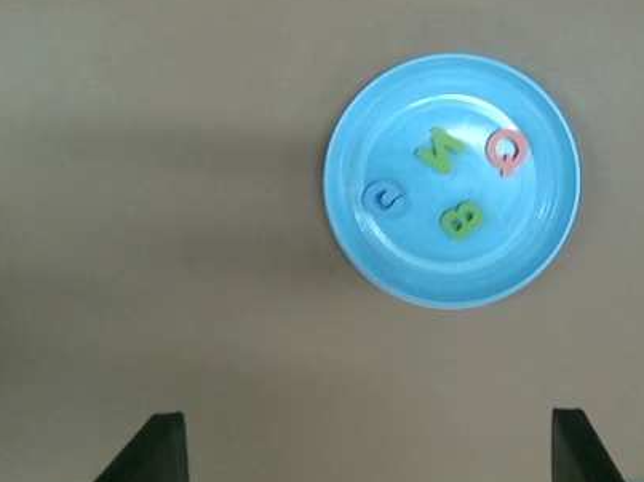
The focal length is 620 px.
Prompt: How far forward along the gripper's axis does the blue plate at (373, 275) sit relative to the gripper's fingertips? Tell me briefly.
Response: Looks like 32.9 cm.

